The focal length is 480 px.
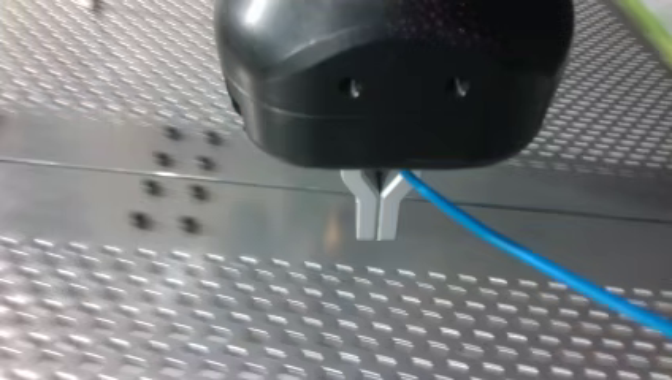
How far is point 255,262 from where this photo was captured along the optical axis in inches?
11.77

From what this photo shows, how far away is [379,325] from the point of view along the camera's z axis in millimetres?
279

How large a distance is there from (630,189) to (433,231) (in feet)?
0.613

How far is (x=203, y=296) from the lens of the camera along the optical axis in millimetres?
278

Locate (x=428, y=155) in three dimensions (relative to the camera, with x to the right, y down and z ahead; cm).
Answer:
(1.6, -0.9, 8.9)

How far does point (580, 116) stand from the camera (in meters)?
0.469

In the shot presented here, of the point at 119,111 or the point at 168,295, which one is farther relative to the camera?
the point at 119,111

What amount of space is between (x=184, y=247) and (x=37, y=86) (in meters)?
0.216

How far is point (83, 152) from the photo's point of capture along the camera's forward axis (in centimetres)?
34.7

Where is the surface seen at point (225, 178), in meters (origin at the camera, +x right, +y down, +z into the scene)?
(-0.084, -0.019, 0.348)

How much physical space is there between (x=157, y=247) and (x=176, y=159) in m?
0.084

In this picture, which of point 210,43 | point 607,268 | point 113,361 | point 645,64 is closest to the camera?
point 113,361

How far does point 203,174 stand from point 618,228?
0.310m

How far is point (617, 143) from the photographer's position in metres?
0.444

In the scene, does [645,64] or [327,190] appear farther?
[645,64]

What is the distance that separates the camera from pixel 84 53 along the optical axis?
43.6 cm

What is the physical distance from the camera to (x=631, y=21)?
0.663 m
